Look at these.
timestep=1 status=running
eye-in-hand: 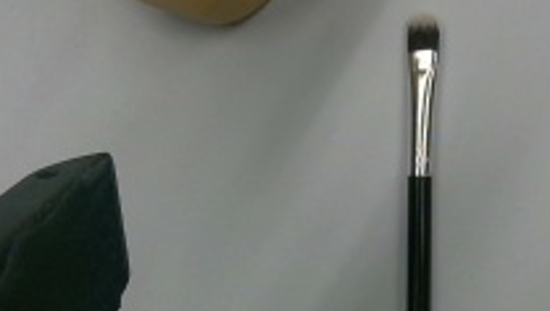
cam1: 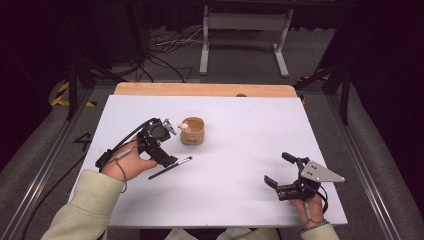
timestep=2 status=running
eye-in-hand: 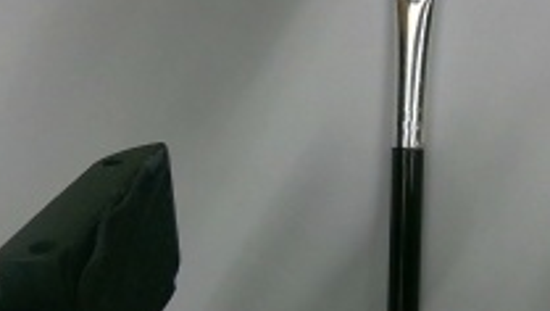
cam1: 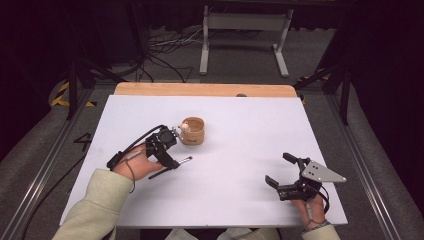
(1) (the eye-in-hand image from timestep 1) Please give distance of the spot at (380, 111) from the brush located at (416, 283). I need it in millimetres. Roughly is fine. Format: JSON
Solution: {"answer_mm": 57}
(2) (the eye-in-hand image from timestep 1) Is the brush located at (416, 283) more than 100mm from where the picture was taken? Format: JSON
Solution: {"answer": true}
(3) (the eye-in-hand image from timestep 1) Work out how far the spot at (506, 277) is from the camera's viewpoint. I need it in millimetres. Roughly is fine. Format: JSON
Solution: {"answer_mm": 172}
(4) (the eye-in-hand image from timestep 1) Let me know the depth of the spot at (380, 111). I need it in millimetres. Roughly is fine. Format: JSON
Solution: {"answer_mm": 188}
